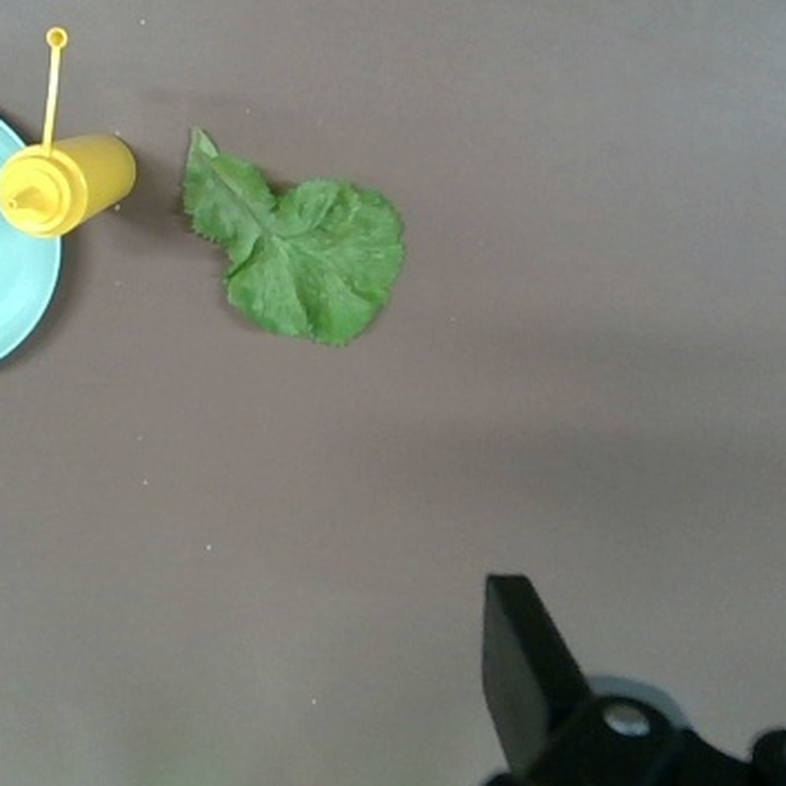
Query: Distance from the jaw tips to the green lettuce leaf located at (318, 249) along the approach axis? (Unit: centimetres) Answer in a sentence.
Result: The approach depth from the fingertips to the green lettuce leaf located at (318, 249) is about 42 cm.
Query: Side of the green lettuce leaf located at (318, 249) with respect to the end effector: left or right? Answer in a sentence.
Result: For alignment with the green lettuce leaf located at (318, 249), the direction of travel is right.
